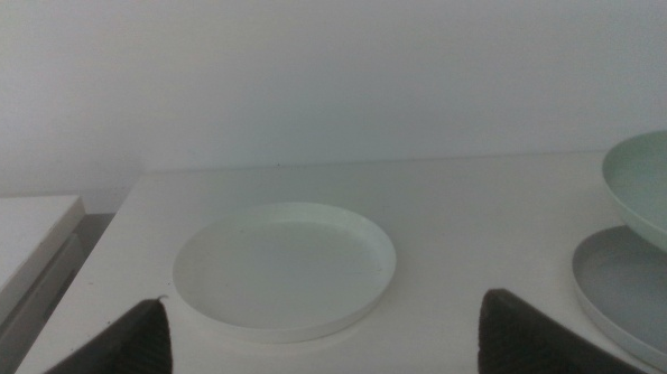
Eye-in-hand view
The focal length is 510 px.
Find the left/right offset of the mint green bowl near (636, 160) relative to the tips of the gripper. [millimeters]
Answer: right: 266
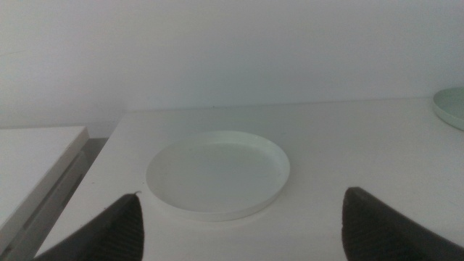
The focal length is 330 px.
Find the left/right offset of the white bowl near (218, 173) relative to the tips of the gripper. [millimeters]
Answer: left: 22
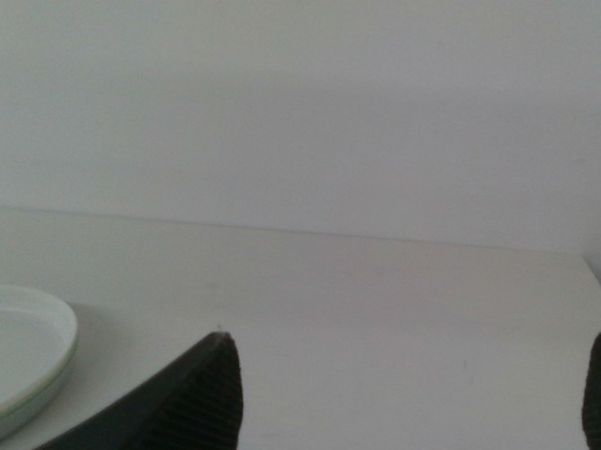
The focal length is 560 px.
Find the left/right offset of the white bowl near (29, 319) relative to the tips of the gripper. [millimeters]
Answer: left: 285
